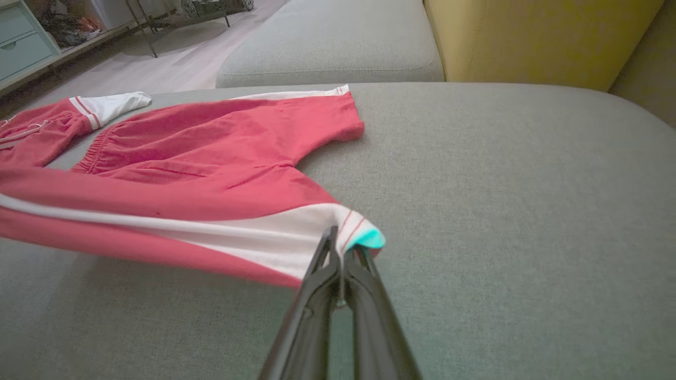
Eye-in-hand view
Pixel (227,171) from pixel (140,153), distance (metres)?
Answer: Approx. 0.113 m.
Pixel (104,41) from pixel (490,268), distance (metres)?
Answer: Approx. 3.400 m.
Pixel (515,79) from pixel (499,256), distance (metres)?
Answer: Approx. 0.472 m.
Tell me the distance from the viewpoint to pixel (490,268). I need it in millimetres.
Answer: Approx. 200 mm.
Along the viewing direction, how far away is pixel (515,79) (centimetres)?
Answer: Approx. 50.1 cm.
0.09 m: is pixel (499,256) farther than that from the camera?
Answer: Yep.
